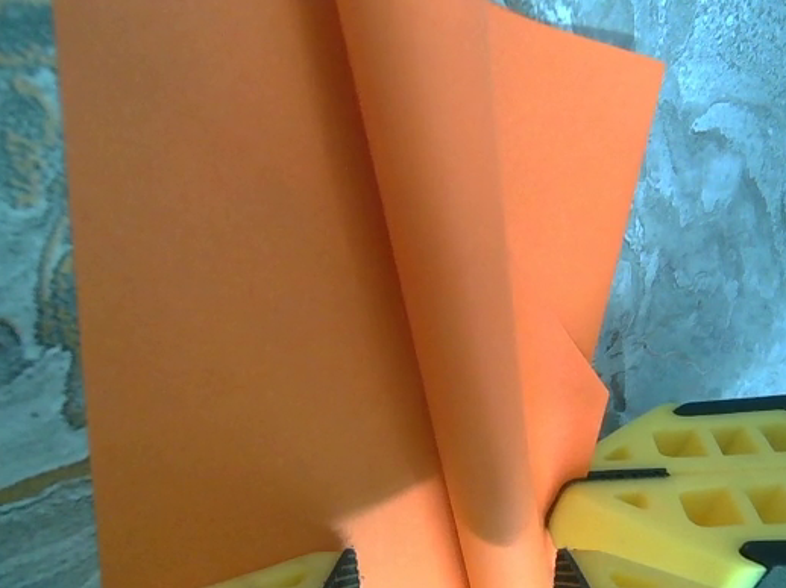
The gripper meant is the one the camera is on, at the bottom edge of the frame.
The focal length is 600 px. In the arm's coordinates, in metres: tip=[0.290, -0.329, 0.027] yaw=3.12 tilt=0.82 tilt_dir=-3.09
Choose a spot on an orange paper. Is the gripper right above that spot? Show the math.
Orange paper: at (351, 212)
Going straight down, the gripper lands at: (407, 549)
Gap right in the image ≈ -0.007 m
Gap up in the image ≈ 0.057 m
Image right, in the arm's axes = (cos(yaw), sin(yaw)) = (cos(3.12), sin(3.12)) = (-1.000, 0.022)
Image up, in the arm's axes = (-sin(yaw), cos(yaw)) = (-0.022, -1.000)
Move = gap right × image right + gap up × image up = -0.007 × (-1.000, 0.022) + 0.057 × (-0.022, -1.000) = (0.006, -0.057) m
Goal = tip + move = (0.290, -0.329) + (0.006, -0.057) = (0.296, -0.386) m
Distance to move = √(0.006² + (-0.057)²) = 0.057 m
Lined up (within 0.02 m)? 0.057 ≥ 0.02, so no
